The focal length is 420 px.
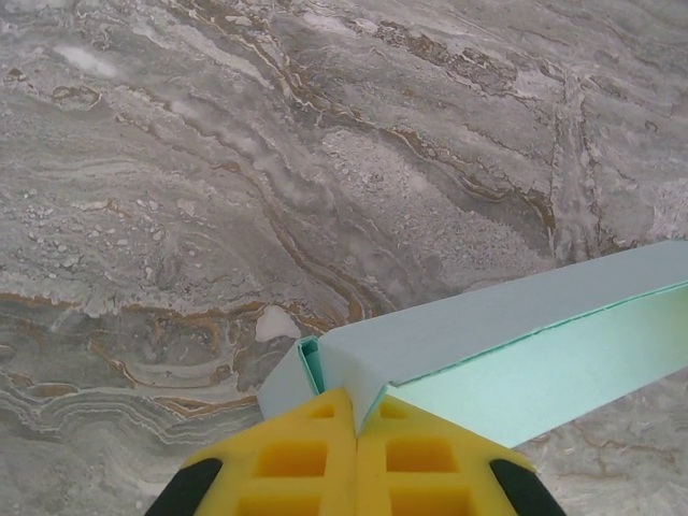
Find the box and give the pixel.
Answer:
(505, 344)

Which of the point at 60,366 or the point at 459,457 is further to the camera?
the point at 60,366

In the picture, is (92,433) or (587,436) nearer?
(92,433)

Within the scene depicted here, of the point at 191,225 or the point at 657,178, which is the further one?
the point at 657,178

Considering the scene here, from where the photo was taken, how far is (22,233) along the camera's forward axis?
0.187 meters

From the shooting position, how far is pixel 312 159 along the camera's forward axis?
0.249 m

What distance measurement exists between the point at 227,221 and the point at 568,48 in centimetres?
35.3

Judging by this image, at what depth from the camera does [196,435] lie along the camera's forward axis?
17.7 cm

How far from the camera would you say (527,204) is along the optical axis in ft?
0.943

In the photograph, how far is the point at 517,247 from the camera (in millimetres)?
270

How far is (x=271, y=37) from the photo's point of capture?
277mm

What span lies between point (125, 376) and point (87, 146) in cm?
11.8

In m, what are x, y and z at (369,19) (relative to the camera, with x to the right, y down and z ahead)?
(0.015, -0.178, 0.313)

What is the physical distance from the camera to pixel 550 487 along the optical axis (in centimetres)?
21.5

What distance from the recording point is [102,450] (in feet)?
0.544

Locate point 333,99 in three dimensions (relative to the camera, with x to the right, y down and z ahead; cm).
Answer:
(-1.0, -10.3, 27.2)

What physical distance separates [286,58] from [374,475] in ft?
0.893

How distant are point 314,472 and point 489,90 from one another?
0.322 meters
